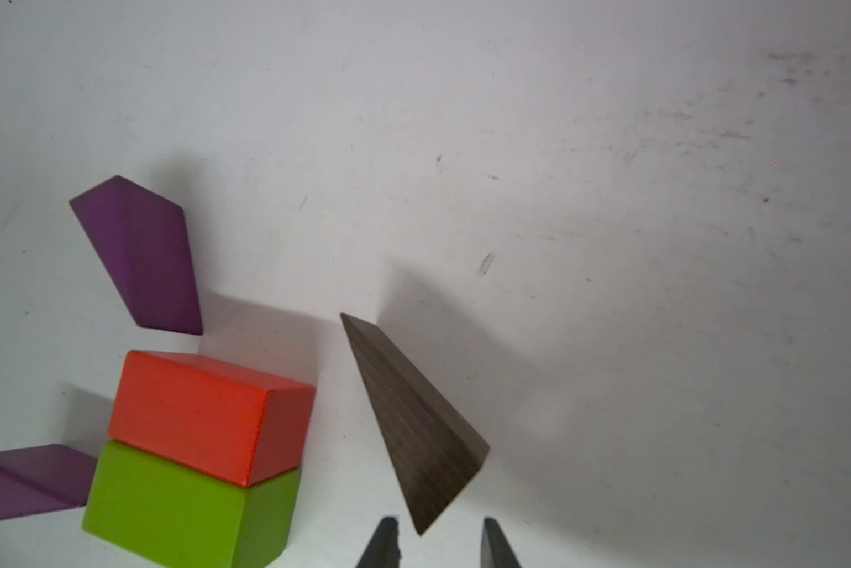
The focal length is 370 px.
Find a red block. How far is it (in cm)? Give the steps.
Pixel: (221, 417)
Opposite edges: (117, 394), (303, 442)
Size in the image = √((303 - 117)² + (442 - 394)²) = 192 px
Real size ≈ 6.5 cm
Depth = focal length × real size / size in the image = 370 × 6.5 / 192 = 12.5 cm
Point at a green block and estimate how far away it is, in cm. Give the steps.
Pixel: (210, 527)
Opposite edges: (87, 504), (287, 534)
Size in the image = √((287 - 87)² + (534 - 504)²) = 202 px
Real size ≈ 6.6 cm
Depth = focal length × real size / size in the image = 370 × 6.6 / 202 = 12.1 cm
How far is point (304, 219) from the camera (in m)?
0.15
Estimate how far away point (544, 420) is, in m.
0.12
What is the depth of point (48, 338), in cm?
17.6
